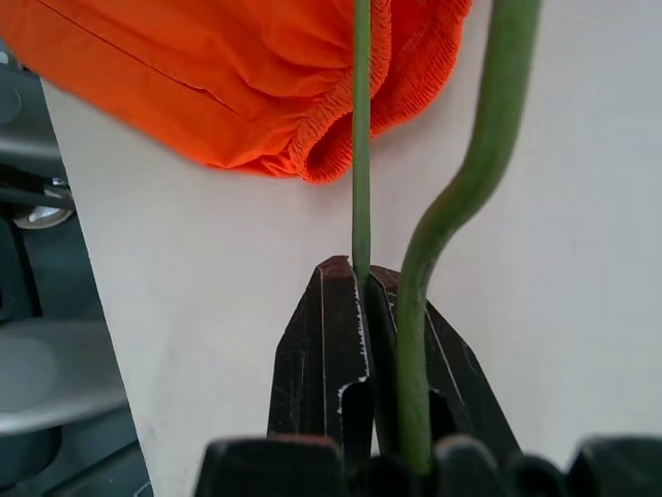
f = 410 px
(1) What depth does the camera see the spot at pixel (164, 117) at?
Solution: 22.4 centimetres
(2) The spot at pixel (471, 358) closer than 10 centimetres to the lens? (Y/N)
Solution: Y
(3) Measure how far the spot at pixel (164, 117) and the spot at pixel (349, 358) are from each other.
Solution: 20.8 centimetres
